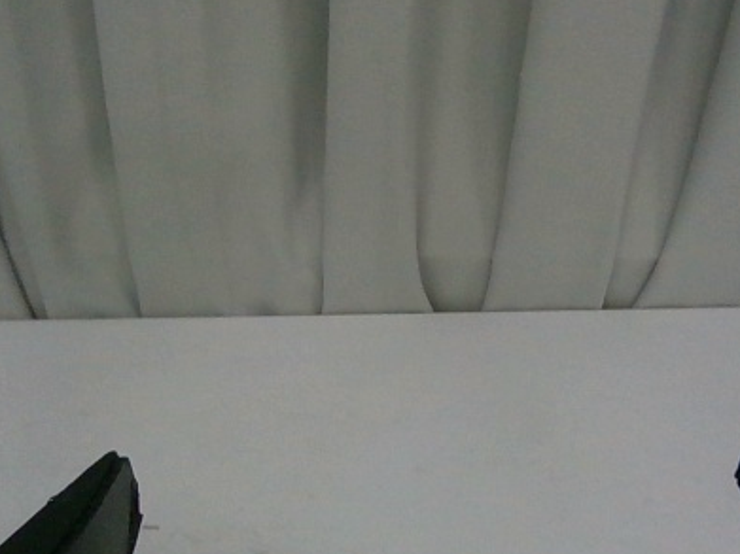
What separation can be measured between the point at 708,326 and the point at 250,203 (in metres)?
0.379

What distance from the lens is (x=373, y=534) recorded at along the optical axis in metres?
0.426

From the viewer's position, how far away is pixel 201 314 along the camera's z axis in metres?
0.622

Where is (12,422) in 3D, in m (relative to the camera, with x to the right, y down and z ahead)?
(-0.247, 0.101, 0.509)

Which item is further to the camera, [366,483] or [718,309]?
[718,309]

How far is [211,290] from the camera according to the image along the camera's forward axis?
0.606m

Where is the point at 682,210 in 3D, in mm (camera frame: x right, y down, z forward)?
(230, -49, 564)

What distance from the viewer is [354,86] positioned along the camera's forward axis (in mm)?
489

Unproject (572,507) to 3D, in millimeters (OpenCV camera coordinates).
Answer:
(119, 136, 445)

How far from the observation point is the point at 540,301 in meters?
0.623

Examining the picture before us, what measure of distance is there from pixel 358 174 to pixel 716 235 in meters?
0.276

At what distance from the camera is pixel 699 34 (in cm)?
49.7

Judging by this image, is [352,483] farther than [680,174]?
No

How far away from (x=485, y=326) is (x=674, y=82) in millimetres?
228

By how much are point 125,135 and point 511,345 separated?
1.070ft

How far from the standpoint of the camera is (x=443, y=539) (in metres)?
0.422

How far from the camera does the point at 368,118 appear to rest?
1.656 feet

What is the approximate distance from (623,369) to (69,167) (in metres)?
0.434

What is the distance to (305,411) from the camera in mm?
522

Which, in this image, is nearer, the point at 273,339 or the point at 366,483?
the point at 366,483

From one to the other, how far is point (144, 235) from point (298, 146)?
13.8cm
